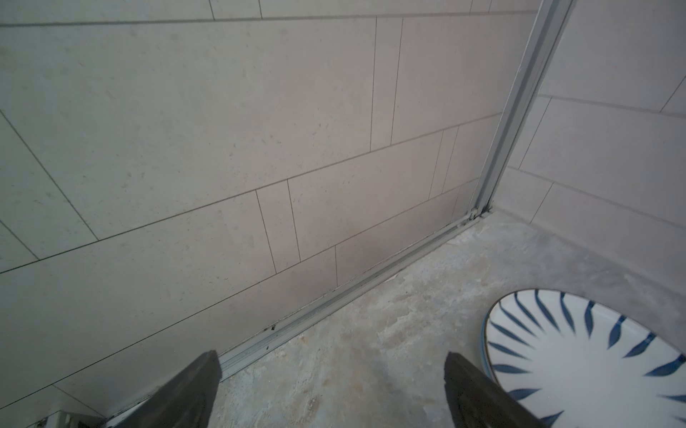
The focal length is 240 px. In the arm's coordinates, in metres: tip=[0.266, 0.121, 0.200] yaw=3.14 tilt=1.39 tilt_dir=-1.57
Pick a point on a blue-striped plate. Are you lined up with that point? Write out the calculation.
Blue-striped plate: pixel (572, 358)
Where the gripper would land if lowered vertically: below the image
Gap right in the image ~ 0.265 m
Gap up in the image ~ 0.079 m
Image right, in the arm's axes = (cos(yaw), sin(yaw)) = (cos(3.14), sin(3.14)) = (-1.000, 0.002)
Image up, in the arm's axes = (-sin(yaw), cos(yaw)) = (-0.002, -1.000)
Move = gap right * image right + gap up * image up = 0.265 * (-1.000, 0.002) + 0.079 * (-0.002, -1.000) = (-0.265, -0.078) m
Target = tip + move = (0.266, 0.121) + (-0.265, -0.078) = (0.001, 0.043) m
Distance to move = sqrt((-0.265)**2 + (-0.078)**2) = 0.276 m
Lined up (within 0.02 m)? 0.276 >= 0.02, so no
